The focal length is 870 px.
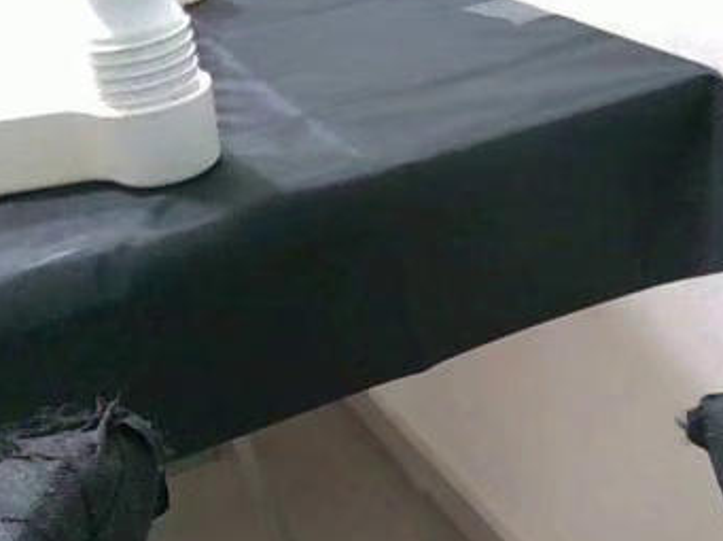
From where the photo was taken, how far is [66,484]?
0.255ft

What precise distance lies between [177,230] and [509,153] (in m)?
0.15

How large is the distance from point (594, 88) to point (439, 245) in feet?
0.40

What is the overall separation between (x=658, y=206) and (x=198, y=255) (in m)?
0.23

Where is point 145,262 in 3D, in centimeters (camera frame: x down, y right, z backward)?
(-0.3, -8.5, -34.0)

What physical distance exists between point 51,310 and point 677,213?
11.63 inches

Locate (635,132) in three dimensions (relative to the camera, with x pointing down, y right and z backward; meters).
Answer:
(-0.065, 0.130, -0.414)

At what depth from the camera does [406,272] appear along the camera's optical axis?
38.3 centimetres

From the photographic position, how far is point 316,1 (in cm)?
65.2

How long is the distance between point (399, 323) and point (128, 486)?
301mm

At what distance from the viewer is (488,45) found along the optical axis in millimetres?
512

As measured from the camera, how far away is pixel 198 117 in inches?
14.68

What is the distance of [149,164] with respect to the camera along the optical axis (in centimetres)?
37.2

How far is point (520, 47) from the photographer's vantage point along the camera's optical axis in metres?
0.50

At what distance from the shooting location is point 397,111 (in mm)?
433

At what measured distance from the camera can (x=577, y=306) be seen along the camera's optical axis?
423 mm

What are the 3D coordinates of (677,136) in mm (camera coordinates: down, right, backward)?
(-64, 153, -420)
